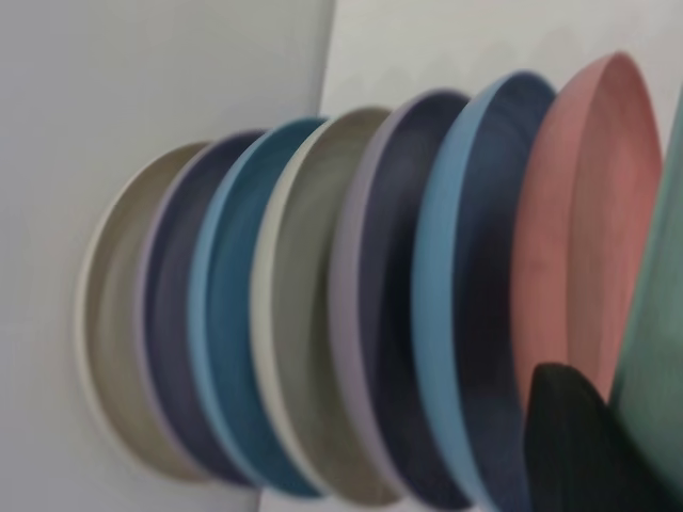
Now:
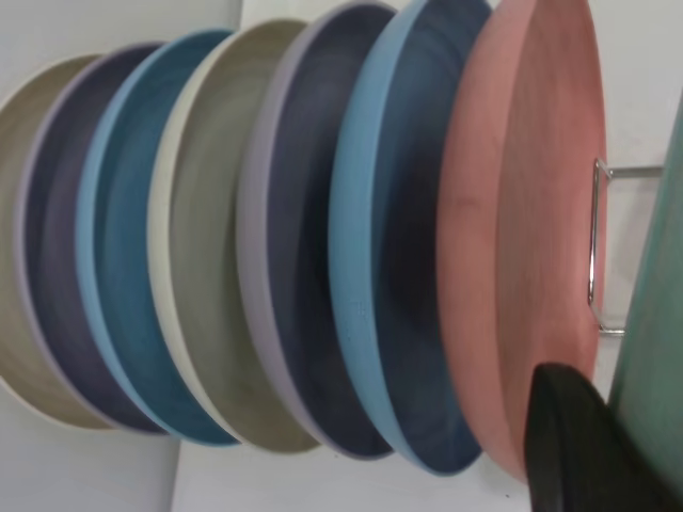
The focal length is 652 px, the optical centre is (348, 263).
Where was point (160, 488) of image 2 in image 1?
out of view
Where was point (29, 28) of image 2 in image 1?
[142, 119]
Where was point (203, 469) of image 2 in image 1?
out of view
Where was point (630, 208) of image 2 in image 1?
out of view
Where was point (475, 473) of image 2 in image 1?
out of view
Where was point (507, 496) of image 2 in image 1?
out of view
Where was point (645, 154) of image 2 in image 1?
out of view
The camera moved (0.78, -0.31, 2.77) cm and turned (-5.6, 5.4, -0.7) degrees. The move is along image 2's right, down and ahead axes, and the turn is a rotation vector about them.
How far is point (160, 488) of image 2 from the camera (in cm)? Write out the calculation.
In image 1: out of view, so can't triangulate
Depth by eye ≈ 48.4 cm
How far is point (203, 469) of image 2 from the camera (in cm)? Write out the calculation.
In image 1: out of view, so can't triangulate
Depth by eye ≈ 45.5 cm
